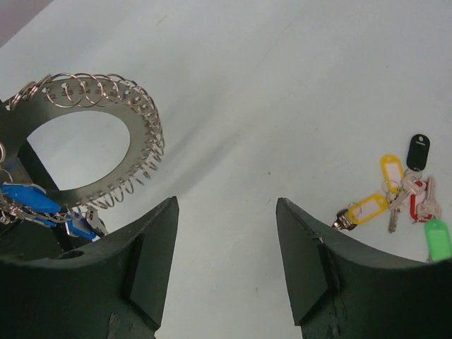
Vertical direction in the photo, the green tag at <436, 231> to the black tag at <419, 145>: up.
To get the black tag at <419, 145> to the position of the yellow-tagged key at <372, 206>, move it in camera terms 6.0 cm to the left, 7.4 cm down and 0.3 cm back.
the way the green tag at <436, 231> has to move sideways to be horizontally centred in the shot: left.
